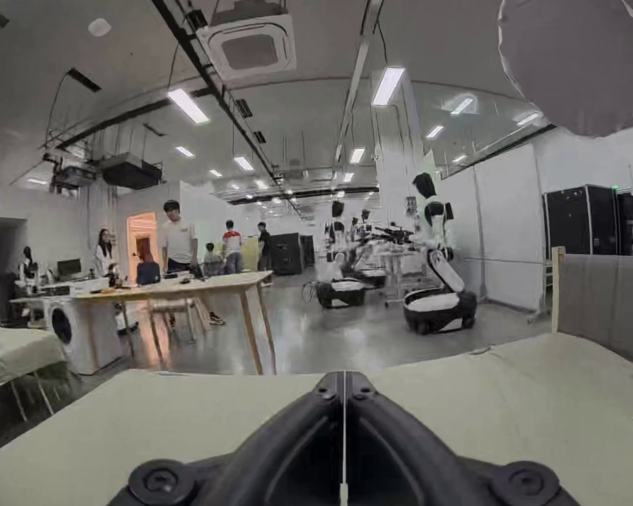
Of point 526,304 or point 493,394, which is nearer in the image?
point 493,394

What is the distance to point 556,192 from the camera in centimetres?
285.5

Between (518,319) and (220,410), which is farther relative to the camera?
(518,319)

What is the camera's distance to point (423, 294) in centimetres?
246.6

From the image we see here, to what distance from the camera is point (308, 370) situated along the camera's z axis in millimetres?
1910

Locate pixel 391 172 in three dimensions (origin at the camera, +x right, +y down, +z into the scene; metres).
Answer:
(1.700, -1.876, 5.706)

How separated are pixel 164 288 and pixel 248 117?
23.178 ft

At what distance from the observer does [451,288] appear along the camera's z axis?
7.621 feet

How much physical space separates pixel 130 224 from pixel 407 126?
7.786 m

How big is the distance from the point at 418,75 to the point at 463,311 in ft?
19.794

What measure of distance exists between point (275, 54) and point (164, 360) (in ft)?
11.773

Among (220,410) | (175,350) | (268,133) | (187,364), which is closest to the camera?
(220,410)

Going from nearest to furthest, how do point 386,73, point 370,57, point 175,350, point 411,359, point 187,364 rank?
point 411,359, point 187,364, point 175,350, point 386,73, point 370,57

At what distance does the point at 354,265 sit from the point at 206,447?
470.9 centimetres

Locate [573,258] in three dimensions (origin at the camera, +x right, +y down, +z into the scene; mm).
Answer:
(1025, 15, 711)

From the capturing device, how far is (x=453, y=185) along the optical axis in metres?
3.382

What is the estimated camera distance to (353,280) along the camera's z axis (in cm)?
382.0

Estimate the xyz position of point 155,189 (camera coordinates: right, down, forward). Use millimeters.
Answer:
(-4499, -1747, 6363)

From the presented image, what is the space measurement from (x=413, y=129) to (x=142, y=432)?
6.674 metres

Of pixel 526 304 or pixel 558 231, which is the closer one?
pixel 526 304

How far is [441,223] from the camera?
217.7 cm

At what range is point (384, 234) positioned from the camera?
2.432 m

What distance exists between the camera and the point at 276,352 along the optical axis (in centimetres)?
234.6
